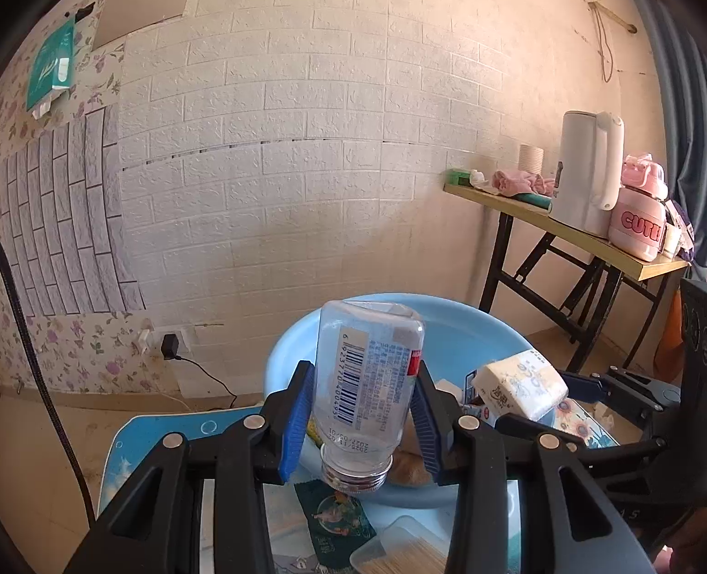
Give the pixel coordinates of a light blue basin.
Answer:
[503, 338]

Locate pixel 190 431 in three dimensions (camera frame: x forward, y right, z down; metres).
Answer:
(0.243, -0.182, 0.158)

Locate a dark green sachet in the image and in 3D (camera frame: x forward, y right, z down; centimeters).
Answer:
(334, 516), at (16.9, -1.6, 18.2)

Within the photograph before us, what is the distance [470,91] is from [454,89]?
55 mm

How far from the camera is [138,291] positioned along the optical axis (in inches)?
24.58

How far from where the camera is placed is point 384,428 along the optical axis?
9.2 cm

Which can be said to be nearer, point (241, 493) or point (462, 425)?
point (241, 493)

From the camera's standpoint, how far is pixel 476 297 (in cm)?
95.7

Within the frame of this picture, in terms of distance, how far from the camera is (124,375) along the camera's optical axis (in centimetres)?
71.1

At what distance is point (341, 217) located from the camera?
27.76 inches

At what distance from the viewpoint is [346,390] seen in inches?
3.60

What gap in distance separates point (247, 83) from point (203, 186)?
26.8 centimetres

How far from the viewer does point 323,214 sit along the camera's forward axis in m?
0.690

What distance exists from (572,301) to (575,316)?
0.939 meters

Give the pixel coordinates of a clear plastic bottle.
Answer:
[366,392]

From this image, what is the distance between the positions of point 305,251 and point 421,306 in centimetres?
45.4

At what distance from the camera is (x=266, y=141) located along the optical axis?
1.871 ft

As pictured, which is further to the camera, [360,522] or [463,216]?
[463,216]

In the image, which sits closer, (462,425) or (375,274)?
(462,425)

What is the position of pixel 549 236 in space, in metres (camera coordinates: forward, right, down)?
(0.654, 0.557, -0.148)
